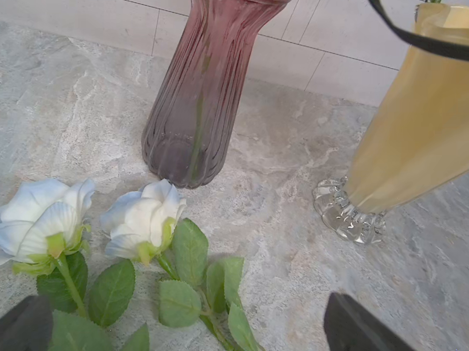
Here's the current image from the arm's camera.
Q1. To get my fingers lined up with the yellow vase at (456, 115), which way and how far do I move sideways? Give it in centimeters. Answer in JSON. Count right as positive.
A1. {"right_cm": 21.3}

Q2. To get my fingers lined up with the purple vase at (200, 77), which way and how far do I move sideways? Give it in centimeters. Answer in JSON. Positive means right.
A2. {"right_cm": 0.9}

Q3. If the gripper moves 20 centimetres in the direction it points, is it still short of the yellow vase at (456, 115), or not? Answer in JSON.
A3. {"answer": false}

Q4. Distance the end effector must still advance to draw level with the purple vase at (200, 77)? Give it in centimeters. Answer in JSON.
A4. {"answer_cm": 20.5}

